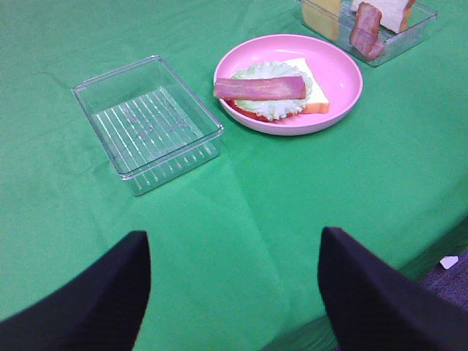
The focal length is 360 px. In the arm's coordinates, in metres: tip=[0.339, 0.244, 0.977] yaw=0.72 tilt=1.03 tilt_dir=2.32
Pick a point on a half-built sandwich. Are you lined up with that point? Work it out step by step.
Half-built sandwich: at (260, 89)
Spot straight below the gripper: below the image
Error right in the image ≈ 0.035 m
Error up in the image ≈ 0.336 m
Image right, in the arm's axes = (cos(yaw), sin(yaw)) = (cos(0.72), sin(0.72)) = (0.752, 0.659)
Image up, in the arm's axes = (-sin(yaw), cos(yaw)) = (-0.659, 0.752)
Move = error right × image right + error up × image up = 0.035 × (0.752, 0.659) + 0.336 × (-0.659, 0.752) = (-0.195, 0.276) m
Goal = tip + move = (0.339, 0.244) + (-0.195, 0.276) = (0.144, 0.520) m
Distance to move = √((-0.195)² + 0.276²) = 0.338 m
Lined up (within 0.02 m)? 0.338 ≥ 0.02, so no
